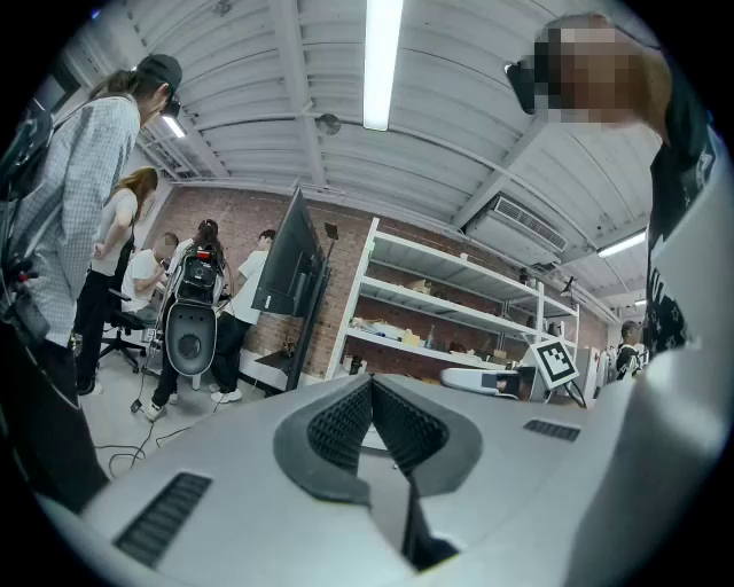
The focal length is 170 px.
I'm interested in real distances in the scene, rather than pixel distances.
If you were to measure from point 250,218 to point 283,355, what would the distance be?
2107 mm

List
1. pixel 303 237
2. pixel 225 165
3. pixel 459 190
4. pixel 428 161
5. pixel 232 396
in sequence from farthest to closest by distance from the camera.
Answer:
pixel 225 165 → pixel 459 190 → pixel 428 161 → pixel 232 396 → pixel 303 237

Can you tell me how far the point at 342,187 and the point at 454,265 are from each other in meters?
1.99

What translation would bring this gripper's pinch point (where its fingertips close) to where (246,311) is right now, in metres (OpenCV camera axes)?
(-1.065, 0.127, 1.232)

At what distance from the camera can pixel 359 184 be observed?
7.334ft

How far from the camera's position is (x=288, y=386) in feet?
3.79

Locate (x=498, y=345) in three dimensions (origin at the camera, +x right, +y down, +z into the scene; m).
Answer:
(1.738, 0.724, 1.897)

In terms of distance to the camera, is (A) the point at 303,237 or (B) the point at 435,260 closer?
(A) the point at 303,237

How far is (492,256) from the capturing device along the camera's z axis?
2187 millimetres

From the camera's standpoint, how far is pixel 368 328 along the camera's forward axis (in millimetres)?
1554

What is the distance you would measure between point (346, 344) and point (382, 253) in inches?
42.69

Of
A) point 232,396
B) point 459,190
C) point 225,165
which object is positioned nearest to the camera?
point 232,396

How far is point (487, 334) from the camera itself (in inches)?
78.01

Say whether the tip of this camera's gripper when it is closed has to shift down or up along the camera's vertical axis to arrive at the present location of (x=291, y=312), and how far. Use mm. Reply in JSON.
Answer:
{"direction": "down", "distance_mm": 95}

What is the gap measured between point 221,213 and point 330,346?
275.8 centimetres

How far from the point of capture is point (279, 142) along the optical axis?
1.73 meters

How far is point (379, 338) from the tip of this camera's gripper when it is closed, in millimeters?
1218

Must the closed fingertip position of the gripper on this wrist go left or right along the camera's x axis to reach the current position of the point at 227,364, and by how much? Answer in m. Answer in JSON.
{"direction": "left", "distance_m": 1.278}

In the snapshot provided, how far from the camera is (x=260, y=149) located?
1863 mm

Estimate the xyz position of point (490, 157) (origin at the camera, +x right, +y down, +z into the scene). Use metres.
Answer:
(1.238, -1.332, 1.246)

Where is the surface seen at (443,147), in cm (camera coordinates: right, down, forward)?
(77.5, -144.6, 135.7)

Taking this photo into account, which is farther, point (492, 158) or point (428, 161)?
point (428, 161)

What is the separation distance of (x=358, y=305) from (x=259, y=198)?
7.418 ft

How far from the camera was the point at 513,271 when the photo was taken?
216.7 centimetres

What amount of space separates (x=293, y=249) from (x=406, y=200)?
1.96m

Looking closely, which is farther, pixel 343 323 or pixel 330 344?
pixel 330 344

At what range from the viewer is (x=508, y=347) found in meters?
1.92
